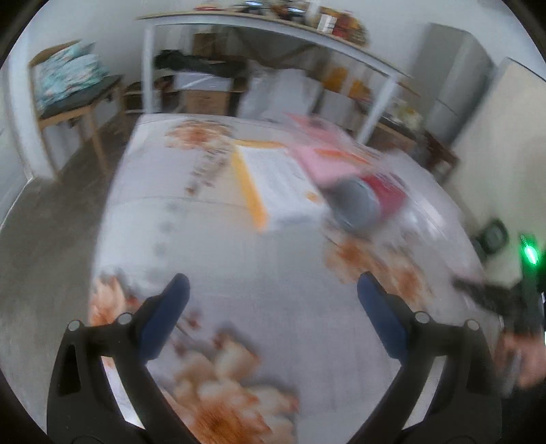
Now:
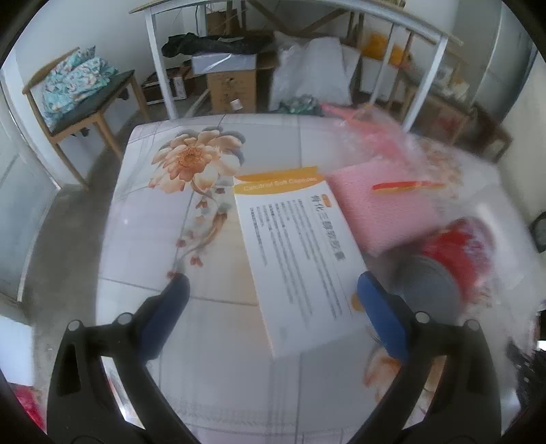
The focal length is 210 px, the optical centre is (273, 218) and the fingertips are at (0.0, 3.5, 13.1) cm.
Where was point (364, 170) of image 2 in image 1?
[313, 146]
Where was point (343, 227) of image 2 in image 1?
[299, 167]
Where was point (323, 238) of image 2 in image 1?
[288, 169]
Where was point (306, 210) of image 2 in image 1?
[278, 155]
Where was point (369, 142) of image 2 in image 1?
[317, 135]
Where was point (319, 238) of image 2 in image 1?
[286, 169]
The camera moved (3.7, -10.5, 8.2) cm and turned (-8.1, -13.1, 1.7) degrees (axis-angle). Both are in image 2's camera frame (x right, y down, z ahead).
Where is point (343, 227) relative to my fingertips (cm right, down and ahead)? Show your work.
Same point in image 1: (299, 167)
Lens distortion: small
Corrected for the turn = (299, 167) rotated by (8.1, 13.1, -1.7) degrees = (351, 128)
Shift in y = 128 - 227 = -99 px
Pixels from centre = 128 - 218 = -90 px
Depth = (focal length * move down - pixels from centre * move ahead) / shift = (210 * (-10.5) - (-90) * 8.2) / (-99) = (-2205 - (-738)) / (-99) = -1467 / (-99) = 14.8 cm
Right of the camera ≈ 5.1 cm
Down from the camera ≈ 0.7 cm
Offset = (right, down, depth) - fingertips = (5.1, 0.7, 14.8) - (0.0, 3.5, 13.1) = (5.1, -2.8, 1.7) cm
Between the fingers? no
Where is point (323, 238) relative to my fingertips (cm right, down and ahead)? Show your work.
Same point in image 1: (288, 169)
Lens distortion: small
Corrected for the turn = (288, 169) rotated by (8.1, 13.1, -1.7) degrees = (338, 132)
Shift in y = 132 - 238 = -106 px
Pixels from centre = 132 - 218 = -86 px
Depth = (focal length * move down - pixels from centre * move ahead) / shift = (210 * (-10.5) - (-86) * 8.2) / (-106) = (-2205 - (-705.2)) / (-106) = -1499.8 / (-106) = 14.1 cm
Right of the camera = (x - centre x) * depth / focal length = (323 - 273) * 14.1 / 210 = 3.4 cm
Down from the camera = (y - centre y) * depth / focal length = (238 - 218) * 14.1 / 210 = 1.3 cm
Offset = (right, down, depth) - fingertips = (3.4, 1.3, 14.1) - (0.0, 3.5, 13.1) = (3.4, -2.2, 1.0) cm
Between the fingers? no
